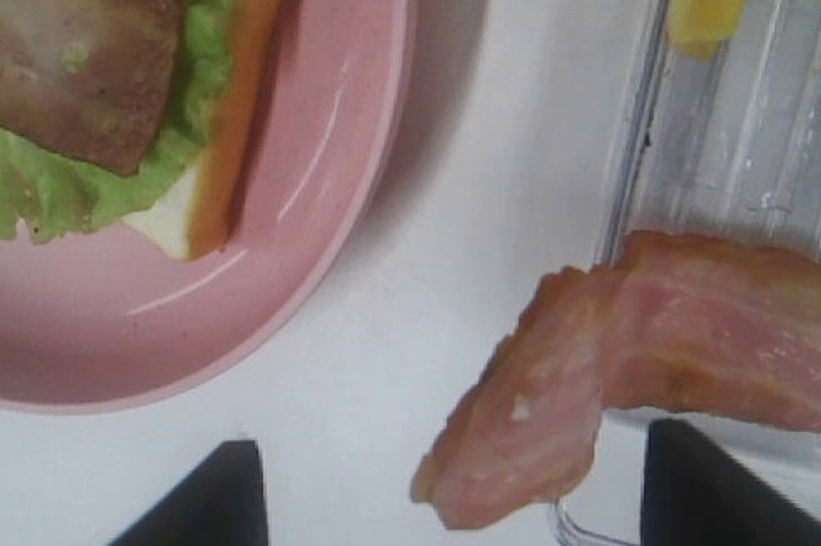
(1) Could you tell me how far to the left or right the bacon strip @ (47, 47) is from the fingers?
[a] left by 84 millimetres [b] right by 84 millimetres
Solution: [a] left by 84 millimetres
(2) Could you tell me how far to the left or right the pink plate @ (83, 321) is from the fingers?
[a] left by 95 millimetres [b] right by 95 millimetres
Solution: [a] left by 95 millimetres
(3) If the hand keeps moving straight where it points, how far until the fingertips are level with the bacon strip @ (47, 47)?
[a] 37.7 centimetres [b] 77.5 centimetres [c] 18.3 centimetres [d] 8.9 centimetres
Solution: [d] 8.9 centimetres
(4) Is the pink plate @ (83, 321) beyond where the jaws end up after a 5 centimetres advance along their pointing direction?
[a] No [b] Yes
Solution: [b] Yes
